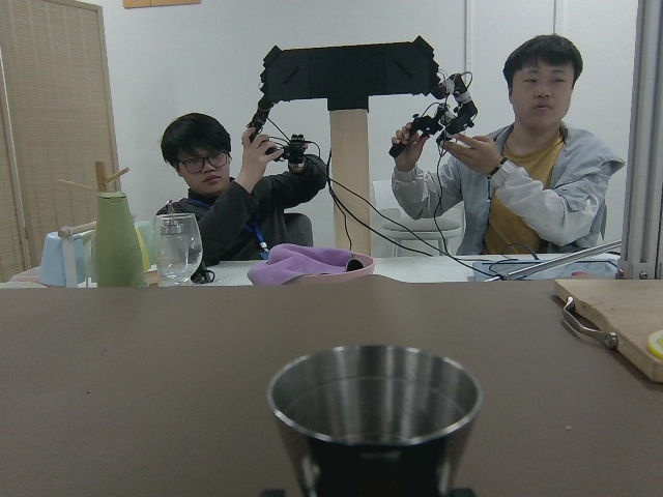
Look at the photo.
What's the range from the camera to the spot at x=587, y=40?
228.4 cm
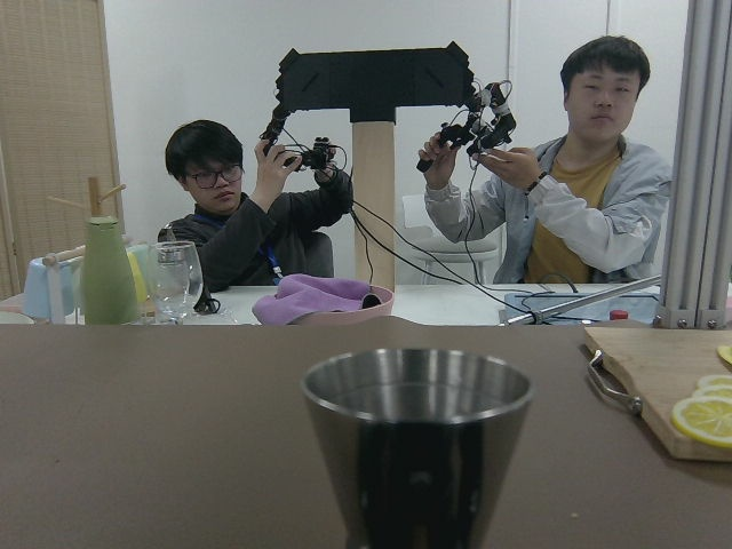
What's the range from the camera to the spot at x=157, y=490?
33.1 cm
